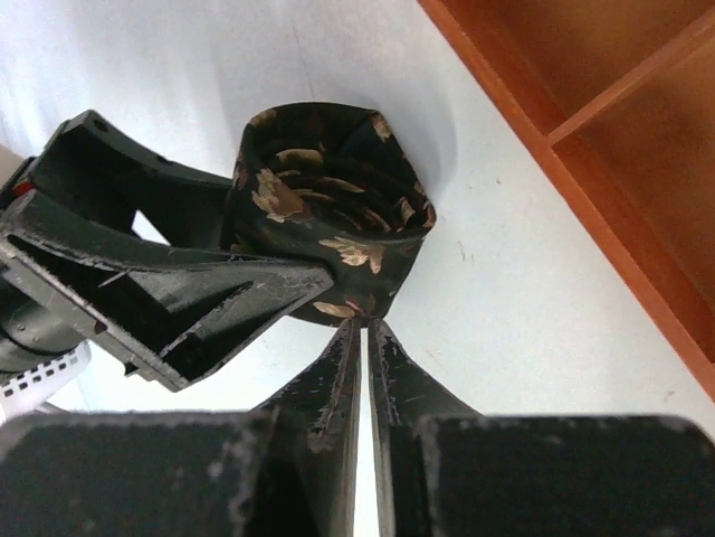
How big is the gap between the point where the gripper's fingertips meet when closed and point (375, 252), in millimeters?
62

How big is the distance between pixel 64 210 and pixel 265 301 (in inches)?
3.28

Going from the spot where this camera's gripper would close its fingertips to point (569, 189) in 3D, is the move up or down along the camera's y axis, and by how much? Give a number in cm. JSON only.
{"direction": "up", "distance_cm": 4.3}

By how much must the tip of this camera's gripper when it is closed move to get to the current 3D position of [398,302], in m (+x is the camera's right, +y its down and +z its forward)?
(0.021, 0.001, 0.114)

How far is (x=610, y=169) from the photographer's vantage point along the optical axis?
0.597 ft

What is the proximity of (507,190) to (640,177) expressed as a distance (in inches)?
2.06

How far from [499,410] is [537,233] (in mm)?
95

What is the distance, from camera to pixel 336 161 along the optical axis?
232 mm

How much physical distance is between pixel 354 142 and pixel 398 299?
0.086 meters

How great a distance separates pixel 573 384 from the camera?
21.7cm

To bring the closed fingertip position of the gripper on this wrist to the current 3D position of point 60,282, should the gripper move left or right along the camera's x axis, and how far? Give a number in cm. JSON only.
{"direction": "left", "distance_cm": 10.7}

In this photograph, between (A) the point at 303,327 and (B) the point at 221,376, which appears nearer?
(A) the point at 303,327

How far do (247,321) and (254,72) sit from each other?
0.154 meters

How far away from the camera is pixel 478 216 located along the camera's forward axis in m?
0.223

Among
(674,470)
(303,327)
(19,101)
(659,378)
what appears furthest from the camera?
(19,101)

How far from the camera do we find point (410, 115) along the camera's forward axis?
0.751 feet

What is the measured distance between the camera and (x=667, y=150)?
0.169 m

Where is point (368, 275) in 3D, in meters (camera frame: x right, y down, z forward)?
(0.005, 0.003, 0.217)

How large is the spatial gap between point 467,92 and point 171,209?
0.155m

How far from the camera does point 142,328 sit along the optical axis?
0.195 m

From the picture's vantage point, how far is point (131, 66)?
0.351 meters

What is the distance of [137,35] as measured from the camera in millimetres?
337

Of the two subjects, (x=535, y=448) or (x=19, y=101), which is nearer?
(x=535, y=448)

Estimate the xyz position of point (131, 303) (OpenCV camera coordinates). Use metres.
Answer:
(-0.090, 0.014, 0.193)

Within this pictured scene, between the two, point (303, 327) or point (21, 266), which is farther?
point (303, 327)

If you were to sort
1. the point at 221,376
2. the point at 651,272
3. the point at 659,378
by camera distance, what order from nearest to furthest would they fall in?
the point at 651,272 → the point at 659,378 → the point at 221,376

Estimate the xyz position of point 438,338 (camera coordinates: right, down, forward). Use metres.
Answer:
(0.043, 0.037, 0.255)
